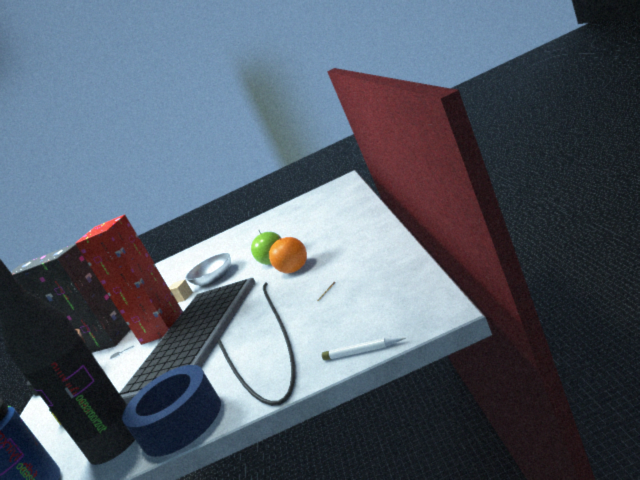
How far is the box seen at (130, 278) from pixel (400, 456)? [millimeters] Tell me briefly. approx 859 mm
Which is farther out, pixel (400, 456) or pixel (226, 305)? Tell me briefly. Pixel (400, 456) sits farther back.
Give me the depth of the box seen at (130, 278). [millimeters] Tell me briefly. Maybe 973 mm.
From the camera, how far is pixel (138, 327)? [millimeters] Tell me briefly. 1013 mm or so.
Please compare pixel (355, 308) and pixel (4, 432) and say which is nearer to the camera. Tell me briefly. That would be pixel (4, 432).
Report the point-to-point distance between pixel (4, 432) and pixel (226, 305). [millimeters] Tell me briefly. The distance is about 386 mm.
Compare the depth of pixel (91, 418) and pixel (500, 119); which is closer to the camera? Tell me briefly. Looks like pixel (91, 418).
